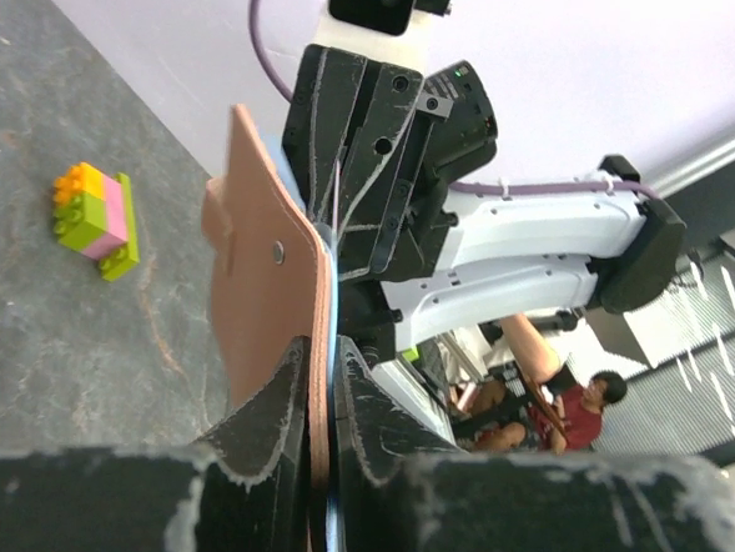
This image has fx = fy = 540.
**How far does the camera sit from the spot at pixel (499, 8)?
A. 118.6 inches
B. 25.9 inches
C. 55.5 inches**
B

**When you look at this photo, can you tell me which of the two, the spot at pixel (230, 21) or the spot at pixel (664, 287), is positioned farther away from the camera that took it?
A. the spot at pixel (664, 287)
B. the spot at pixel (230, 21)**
B

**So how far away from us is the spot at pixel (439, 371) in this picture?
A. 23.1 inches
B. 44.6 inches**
B

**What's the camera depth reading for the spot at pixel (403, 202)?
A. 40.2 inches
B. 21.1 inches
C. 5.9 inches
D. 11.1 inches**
D

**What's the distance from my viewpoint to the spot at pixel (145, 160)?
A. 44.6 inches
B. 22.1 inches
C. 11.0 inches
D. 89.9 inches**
B

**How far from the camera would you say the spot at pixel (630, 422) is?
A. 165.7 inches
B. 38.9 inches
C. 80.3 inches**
A

